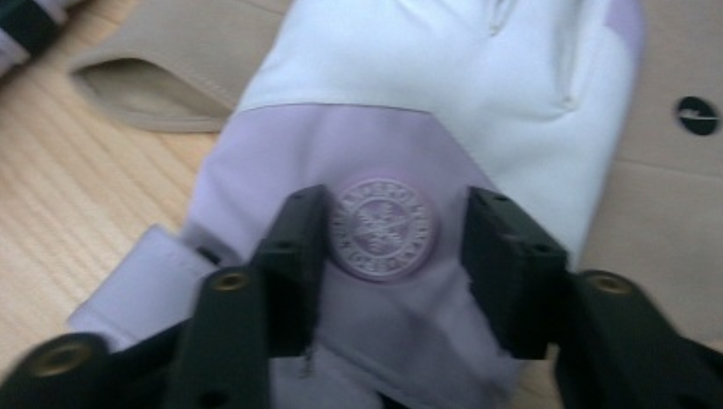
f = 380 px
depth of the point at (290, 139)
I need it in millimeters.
92
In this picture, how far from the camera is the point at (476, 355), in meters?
0.088
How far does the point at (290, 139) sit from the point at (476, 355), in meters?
0.066
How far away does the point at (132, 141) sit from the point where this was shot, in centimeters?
13.7
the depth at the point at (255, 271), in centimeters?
6.6
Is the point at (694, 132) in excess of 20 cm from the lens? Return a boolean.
false
